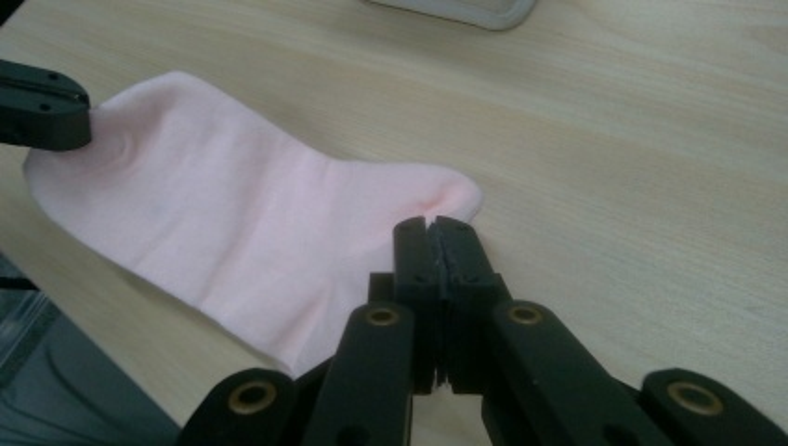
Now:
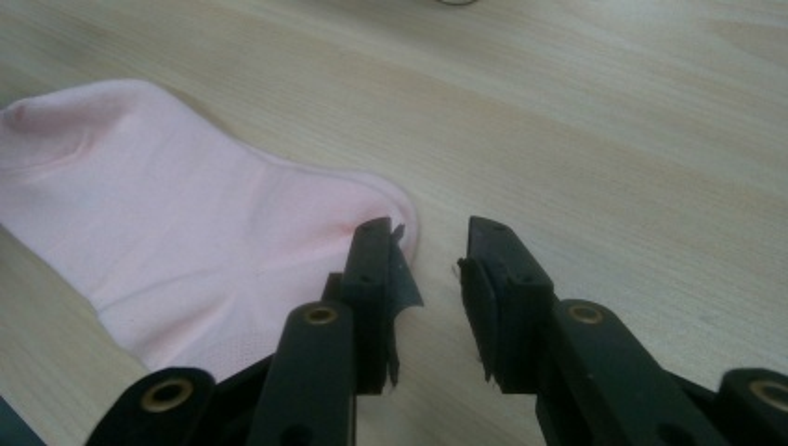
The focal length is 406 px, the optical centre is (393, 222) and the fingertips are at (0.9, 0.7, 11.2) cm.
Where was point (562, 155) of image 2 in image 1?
[606, 164]
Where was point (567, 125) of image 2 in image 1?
[610, 136]
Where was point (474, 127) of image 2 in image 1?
[523, 143]
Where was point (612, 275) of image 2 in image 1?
[659, 272]
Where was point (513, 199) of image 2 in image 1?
[563, 207]
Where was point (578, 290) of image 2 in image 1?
[627, 286]
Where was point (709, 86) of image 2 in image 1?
[748, 90]
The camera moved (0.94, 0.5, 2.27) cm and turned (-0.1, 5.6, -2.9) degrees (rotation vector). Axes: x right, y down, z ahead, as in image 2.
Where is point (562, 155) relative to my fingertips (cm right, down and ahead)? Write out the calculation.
In image 1: (606, 164)
Lens distortion: small
With the camera's turn undone = (606, 164) rotated by (0.1, -5.6, 2.9) degrees = (560, 175)
Shift in y = 175 - 155 = 20 px
Pixels from centre = 175 - 222 = -47 px
Depth = (focal length * move down - pixels from centre * move ahead) / shift = (406 * 0.5 - (-47) * 2.27) / 20 = (203 - (-106.69)) / 20 = 309.69 / 20 = 15.5 cm
Right of the camera = (x - centre x) * depth / focal length = (562 - 393) * 15.5 / 406 = 6.5 cm
Down from the camera = (y - centre y) * depth / focal length = (155 - 222) * 15.5 / 406 = -2.6 cm
Offset = (right, down, depth) - fingertips = (6.5, -2.6, 15.5) - (0.9, 0.7, 11.2) = (5.6, -3.3, 4.3) cm
If I closed now, would that point be between the fingertips? no
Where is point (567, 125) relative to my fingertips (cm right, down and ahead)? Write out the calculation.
In image 1: (610, 136)
Lens distortion: small
With the camera's turn undone = (610, 136) rotated by (0.1, -5.6, 2.9) degrees = (565, 149)
Shift in y = 149 - 125 = 24 px
Pixels from centre = 149 - 222 = -73 px
Depth = (focal length * move down - pixels from centre * move ahead) / shift = (406 * 0.5 - (-73) * 2.27) / 24 = (203 - (-165.71)) / 24 = 368.71 / 24 = 15.4 cm
Right of the camera = (x - centre x) * depth / focal length = (567 - 393) * 15.4 / 406 = 6.6 cm
Down from the camera = (y - centre y) * depth / focal length = (125 - 222) * 15.4 / 406 = -3.7 cm
Offset = (right, down, depth) - fingertips = (6.6, -3.7, 15.4) - (0.9, 0.7, 11.2) = (5.7, -4.4, 4.2) cm
If I closed now, would that point be between the fingertips? no
